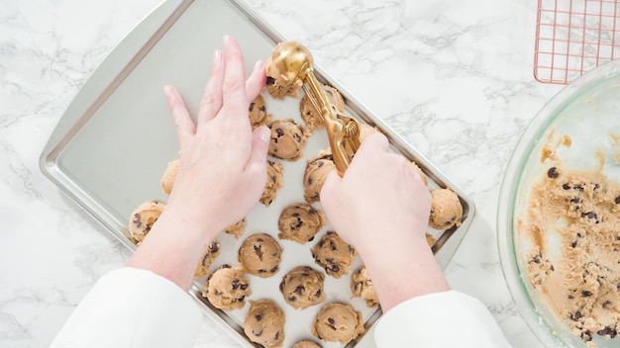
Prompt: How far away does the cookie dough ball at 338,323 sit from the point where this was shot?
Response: 79.3 centimeters

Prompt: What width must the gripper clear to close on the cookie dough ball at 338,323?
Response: 4.5 centimeters

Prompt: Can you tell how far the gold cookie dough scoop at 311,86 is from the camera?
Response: 76.0 centimeters

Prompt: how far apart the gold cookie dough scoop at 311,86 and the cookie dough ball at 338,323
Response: 21.2 centimeters

